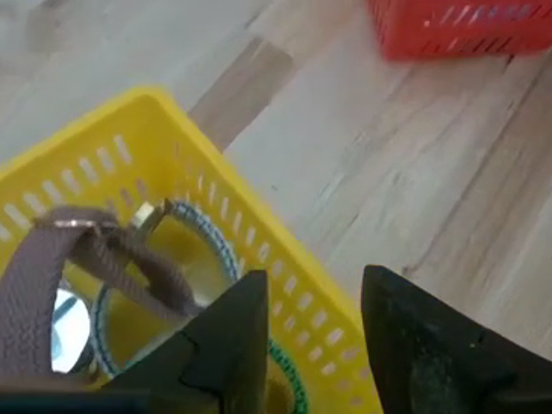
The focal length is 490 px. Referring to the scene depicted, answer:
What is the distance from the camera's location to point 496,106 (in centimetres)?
24.3

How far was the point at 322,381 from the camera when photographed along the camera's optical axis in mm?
179

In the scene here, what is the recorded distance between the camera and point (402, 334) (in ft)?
0.27

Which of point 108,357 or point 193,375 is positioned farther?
point 108,357

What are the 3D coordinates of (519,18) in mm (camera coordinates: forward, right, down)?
(220, 110, -85)

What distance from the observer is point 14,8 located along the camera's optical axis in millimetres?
252

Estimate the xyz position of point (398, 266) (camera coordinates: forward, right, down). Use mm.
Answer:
(208, 51, 25)

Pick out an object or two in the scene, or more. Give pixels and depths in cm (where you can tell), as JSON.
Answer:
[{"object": "brown strap", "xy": [21, 301], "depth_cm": 12.5}, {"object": "green ring", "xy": [287, 398]}]

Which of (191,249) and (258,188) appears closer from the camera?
(191,249)

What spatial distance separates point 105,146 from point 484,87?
0.19 metres

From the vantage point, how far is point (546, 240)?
216 mm

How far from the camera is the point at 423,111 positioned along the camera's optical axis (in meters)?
0.24

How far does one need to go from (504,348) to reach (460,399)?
0.43 inches

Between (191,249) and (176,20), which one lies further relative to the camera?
(176,20)

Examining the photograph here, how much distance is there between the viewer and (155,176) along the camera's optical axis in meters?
0.19

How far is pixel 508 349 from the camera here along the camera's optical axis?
0.225 feet

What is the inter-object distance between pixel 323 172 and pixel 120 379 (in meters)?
0.17

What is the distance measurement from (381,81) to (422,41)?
2.7 cm
